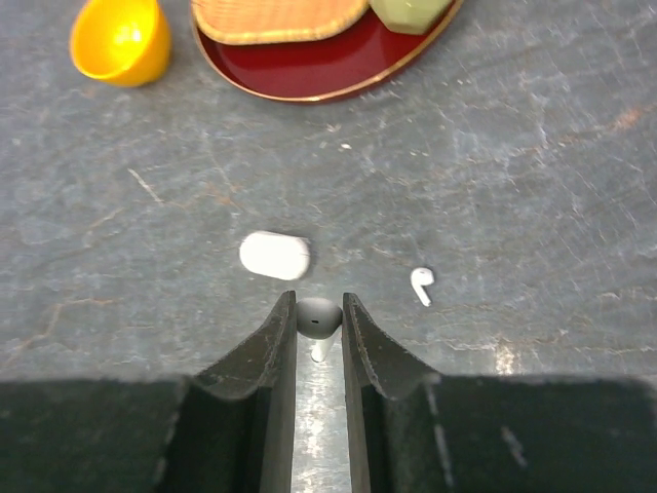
Would you say the surface at x=18, y=293 or the held earbud located at x=318, y=317 is farther from the camera?
surface at x=18, y=293

How far is the surface at x=268, y=23 from me, looking through this camera (inches)? Leave out the unit.
16.0

Estimate how far from the lens the surface at x=231, y=316 is. Use inches. Leave out the unit.
15.3

the surface at x=286, y=263 further than 7.9 inches from cam
(yes/no)
yes

Where along the depth axis is the surface at x=108, y=21, counting from the camera (inches)? Leave out the unit.
17.6

How far from the camera would you say the surface at x=324, y=52 is (inches)? Leave out the unit.
15.8

Please tell me the depth of the surface at x=391, y=215 as seen from the camera. Use inches. Leave out the unit.
14.1

